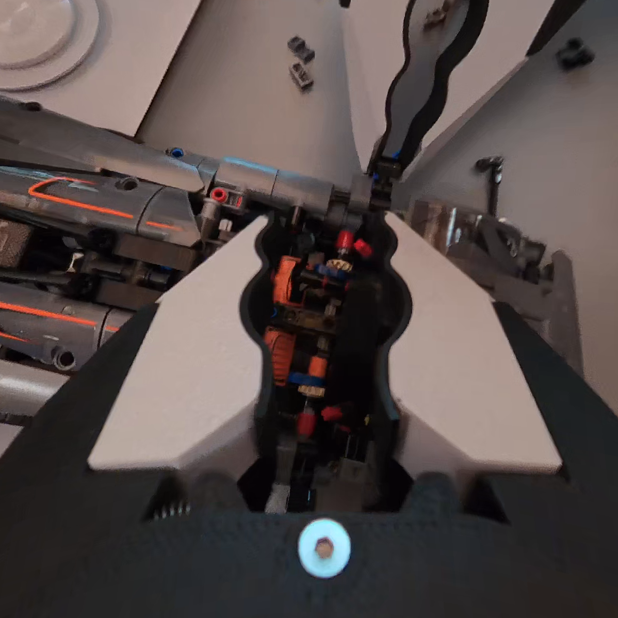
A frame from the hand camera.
The camera's distance to the point at (108, 234) is greater than its distance to the point at (440, 266) by 4.0 centimeters.
The camera's distance to the point at (385, 217) is greater than its distance to the point at (86, 426) by 5.1 centimeters.
The camera's distance to the point at (196, 171) is greater than its distance to the point at (130, 353) by 8.3 centimeters.
The point at (412, 305) lies at roughly 9.2 centimeters from the camera.
